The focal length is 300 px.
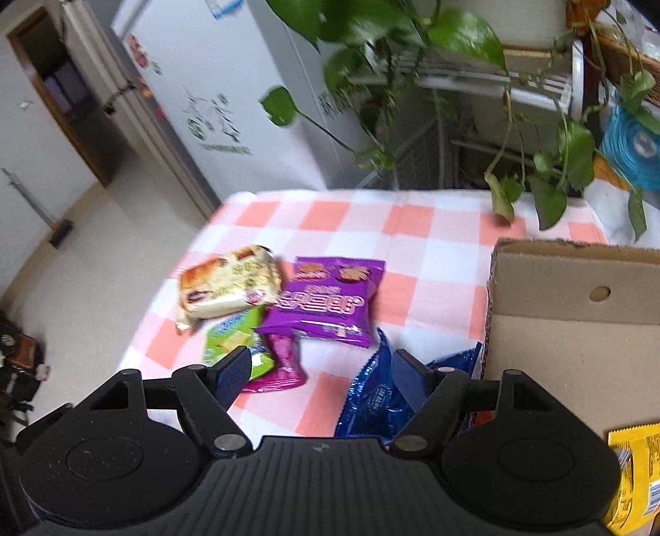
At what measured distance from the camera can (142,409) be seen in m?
0.06

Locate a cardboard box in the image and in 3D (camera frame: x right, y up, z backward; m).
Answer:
[578,330], at (0.202, -0.038, -0.175)

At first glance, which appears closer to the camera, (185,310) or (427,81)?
(427,81)

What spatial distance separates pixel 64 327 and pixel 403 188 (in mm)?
1481

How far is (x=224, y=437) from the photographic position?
5.8 cm

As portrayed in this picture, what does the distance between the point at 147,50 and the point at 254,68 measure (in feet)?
1.12

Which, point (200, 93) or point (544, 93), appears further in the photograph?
point (200, 93)

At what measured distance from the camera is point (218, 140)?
1.675 feet

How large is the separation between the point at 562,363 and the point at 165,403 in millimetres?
244

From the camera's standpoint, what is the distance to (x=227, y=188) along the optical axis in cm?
70.3

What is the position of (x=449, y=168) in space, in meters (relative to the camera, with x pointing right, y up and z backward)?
(0.246, 0.218, -0.524)

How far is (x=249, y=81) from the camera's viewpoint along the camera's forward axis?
0.32 m

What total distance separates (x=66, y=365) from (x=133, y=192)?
1206 mm

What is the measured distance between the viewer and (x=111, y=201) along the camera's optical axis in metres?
1.78

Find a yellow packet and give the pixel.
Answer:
(635, 474)

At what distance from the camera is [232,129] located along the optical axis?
0.45m

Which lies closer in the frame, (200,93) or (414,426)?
(414,426)

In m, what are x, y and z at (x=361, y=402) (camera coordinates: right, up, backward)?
(0.026, -0.075, -0.181)

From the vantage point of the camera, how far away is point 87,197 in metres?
2.08
